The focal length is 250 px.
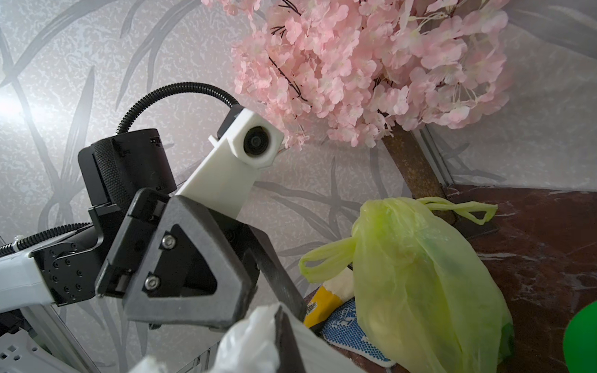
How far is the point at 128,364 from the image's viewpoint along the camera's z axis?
1.922 feet

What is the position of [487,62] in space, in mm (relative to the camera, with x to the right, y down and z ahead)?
(219, -136, 314)

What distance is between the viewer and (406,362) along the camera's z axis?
0.314m

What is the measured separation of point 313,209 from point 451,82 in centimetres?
42.1

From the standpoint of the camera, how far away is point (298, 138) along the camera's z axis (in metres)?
0.468

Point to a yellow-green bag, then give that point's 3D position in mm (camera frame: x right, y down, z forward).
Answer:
(421, 287), at (145, 112, 318)

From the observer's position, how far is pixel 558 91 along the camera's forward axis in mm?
447

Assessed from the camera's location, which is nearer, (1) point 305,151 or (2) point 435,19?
(2) point 435,19

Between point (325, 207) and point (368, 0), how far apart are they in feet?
1.482

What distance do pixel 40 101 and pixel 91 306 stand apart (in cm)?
46.4

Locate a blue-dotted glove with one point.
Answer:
(349, 313)

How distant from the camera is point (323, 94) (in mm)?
457

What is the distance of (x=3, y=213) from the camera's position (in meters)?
0.490

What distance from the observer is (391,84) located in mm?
437

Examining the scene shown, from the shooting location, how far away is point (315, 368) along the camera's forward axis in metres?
0.072

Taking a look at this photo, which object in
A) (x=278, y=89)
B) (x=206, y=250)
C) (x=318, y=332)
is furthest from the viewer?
(x=318, y=332)

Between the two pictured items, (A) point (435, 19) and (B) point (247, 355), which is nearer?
(B) point (247, 355)

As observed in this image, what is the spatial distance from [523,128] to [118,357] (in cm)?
101.2

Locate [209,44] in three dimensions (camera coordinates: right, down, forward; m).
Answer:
(-0.223, -0.329, 0.582)
